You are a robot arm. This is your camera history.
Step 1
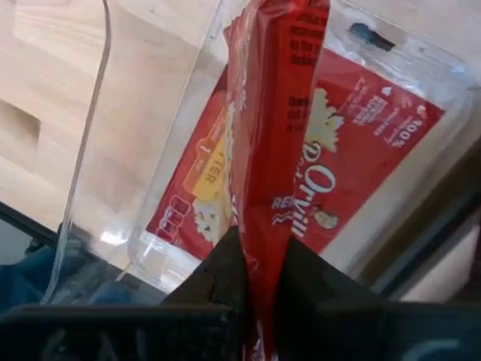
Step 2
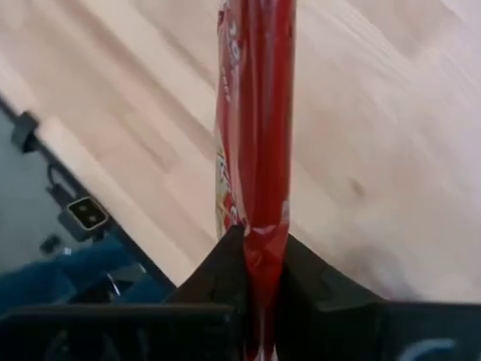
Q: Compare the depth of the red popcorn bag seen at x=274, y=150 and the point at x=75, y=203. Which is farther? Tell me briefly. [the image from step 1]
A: The point at x=75, y=203 is further.
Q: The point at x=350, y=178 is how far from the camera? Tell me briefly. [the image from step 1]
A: It's roughly 18.9 cm from the lens.
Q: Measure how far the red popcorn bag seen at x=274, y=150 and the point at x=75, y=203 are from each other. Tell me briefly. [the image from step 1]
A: It comes to 22.4 cm.
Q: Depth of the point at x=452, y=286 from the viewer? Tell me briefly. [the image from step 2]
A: Somewhere near 34.6 cm.
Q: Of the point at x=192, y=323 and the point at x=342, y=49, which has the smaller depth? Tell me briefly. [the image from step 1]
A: The point at x=192, y=323.
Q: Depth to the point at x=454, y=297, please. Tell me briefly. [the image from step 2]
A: I'd say 34.8 cm.
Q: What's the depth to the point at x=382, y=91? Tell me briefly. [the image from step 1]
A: Approximately 17.5 cm.
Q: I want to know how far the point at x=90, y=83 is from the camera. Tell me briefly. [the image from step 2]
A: 39.5 cm.
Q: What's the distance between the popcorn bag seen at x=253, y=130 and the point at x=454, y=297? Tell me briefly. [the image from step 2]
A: My estimate is 37.6 cm.
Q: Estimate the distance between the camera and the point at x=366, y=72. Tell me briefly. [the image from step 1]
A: It's roughly 17.3 cm from the lens.
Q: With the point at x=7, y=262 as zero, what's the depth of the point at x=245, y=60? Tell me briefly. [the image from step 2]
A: Close to -163.7 cm.
